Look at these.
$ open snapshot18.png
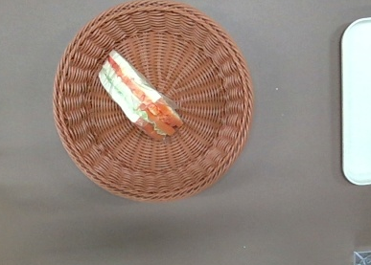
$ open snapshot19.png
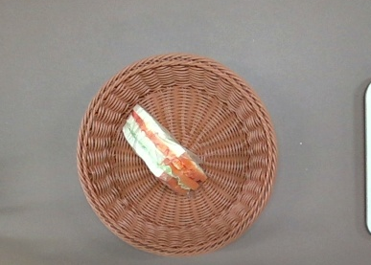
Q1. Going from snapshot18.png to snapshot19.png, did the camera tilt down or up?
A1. up

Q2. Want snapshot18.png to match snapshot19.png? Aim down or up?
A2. up

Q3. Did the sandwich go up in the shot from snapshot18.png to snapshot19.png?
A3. no

